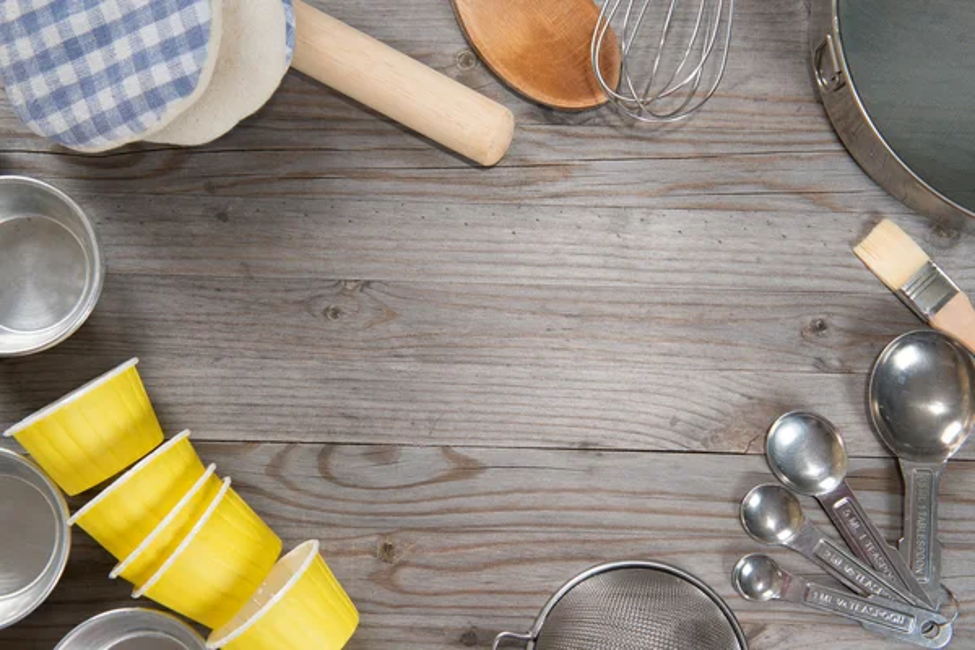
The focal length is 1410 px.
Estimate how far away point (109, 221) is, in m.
0.561
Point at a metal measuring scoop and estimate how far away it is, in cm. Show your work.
Location: (827, 485)
Opposite edges: (779, 418), (927, 606)
Size in the image = sqrt((927 - 779)**2 + (606 - 418)**2) = 239 px
True size ~ 9.4 cm
Depth = focal length * true size / size in the image = 1410 * 9.4 / 239 = 55.5 cm
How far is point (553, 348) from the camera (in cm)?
56.1
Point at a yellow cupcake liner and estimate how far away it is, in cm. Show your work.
Location: (216, 563)
Opposite edges: (174, 610), (257, 515)
Size in the image = sqrt((257 - 174)**2 + (610 - 515)**2) = 126 px
True size ~ 4.6 cm
Depth = focal length * true size / size in the image = 1410 * 4.6 / 126 = 51.5 cm
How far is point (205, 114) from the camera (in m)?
0.518
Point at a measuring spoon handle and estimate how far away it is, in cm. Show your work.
Location: (922, 522)
Opposite edges: (918, 463), (931, 597)
Size in the image = sqrt((931 - 918)**2 + (597 - 463)**2) = 135 px
True size ~ 5.3 cm
Depth = focal length * true size / size in the image = 1410 * 5.3 / 135 = 55.4 cm
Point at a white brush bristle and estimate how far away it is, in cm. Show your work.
Location: (891, 254)
Opposite edges: (868, 234), (914, 273)
Size in the image = sqrt((914 - 868)**2 + (273 - 234)**2) = 60 px
True size ~ 2.4 cm
Depth = focal length * true size / size in the image = 1410 * 2.4 / 60 = 56.4 cm
